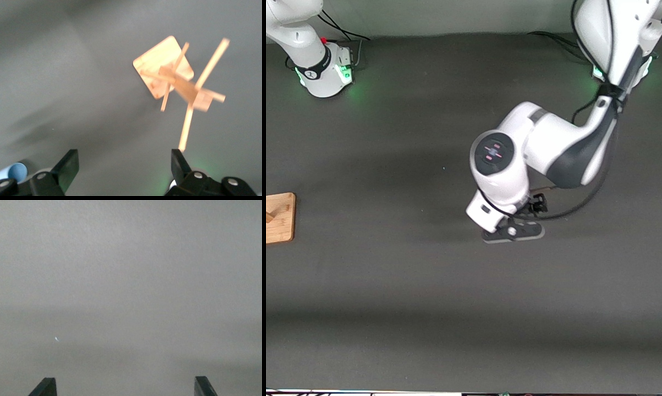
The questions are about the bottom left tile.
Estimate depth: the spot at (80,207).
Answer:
0.356 meters
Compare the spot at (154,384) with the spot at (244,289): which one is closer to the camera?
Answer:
The spot at (244,289)
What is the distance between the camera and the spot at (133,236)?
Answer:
0.341 meters
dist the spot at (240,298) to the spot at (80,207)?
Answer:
0.265 meters
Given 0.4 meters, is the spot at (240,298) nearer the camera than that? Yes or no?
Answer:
Yes
